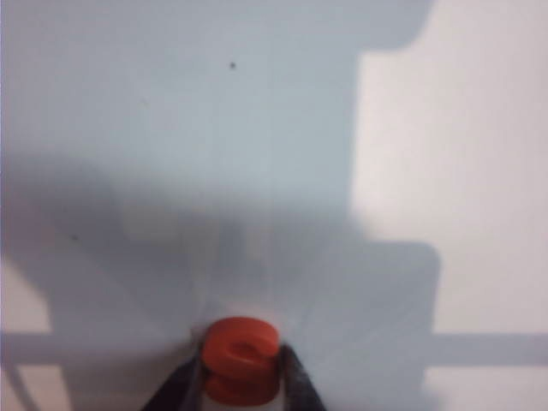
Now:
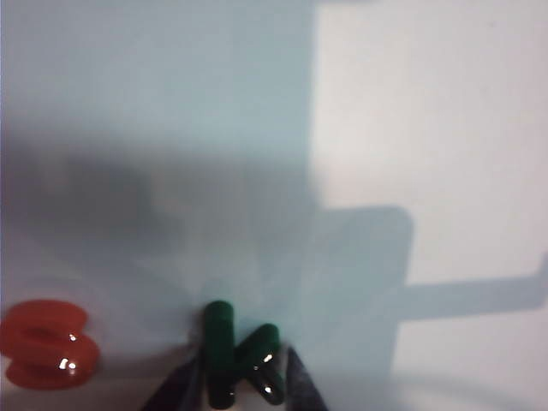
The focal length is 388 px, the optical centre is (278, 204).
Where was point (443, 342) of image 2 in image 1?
out of view
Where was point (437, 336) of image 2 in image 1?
out of view
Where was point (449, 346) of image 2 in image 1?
out of view
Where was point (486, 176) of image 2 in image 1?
out of view
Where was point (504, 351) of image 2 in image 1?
out of view
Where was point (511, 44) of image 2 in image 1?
out of view
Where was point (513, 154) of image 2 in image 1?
out of view
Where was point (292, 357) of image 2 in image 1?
on the gripper
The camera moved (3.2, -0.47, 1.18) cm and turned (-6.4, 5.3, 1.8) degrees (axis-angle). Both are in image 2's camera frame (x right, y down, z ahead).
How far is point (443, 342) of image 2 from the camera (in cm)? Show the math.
In image 1: out of view, so can't triangulate
Depth by eye ~ 10.6 cm
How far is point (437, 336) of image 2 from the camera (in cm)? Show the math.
In image 1: out of view, so can't triangulate
Depth by eye ~ 10.5 cm
